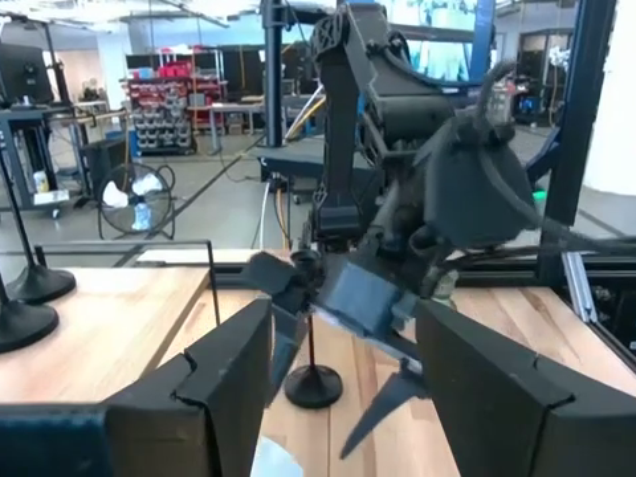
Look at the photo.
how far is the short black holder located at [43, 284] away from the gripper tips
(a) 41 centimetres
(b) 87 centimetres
(a)
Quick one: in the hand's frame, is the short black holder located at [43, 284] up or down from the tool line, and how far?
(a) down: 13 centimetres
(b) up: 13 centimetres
(a)
